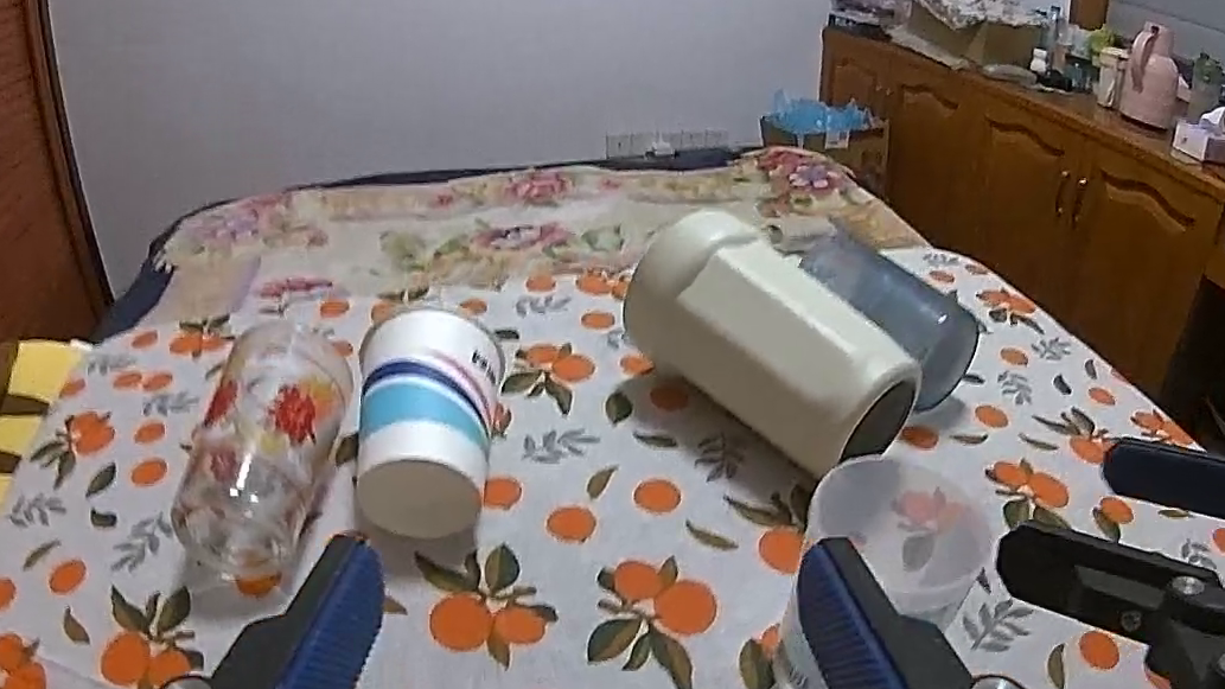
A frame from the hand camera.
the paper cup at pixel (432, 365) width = 0.05 m
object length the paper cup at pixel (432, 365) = 0.10 m
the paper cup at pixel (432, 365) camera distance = 0.30 m
